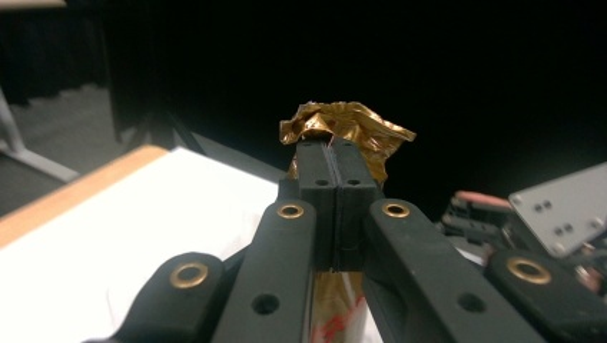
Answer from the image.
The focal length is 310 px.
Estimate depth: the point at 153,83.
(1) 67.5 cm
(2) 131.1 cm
(2)
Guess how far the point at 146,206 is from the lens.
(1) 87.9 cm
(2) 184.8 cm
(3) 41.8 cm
(3)
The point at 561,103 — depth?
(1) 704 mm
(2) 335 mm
(1)
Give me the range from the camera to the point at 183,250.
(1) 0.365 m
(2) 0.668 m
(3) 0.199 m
(1)
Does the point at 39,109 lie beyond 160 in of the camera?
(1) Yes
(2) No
(2)
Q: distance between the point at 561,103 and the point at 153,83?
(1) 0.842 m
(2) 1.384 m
(2)
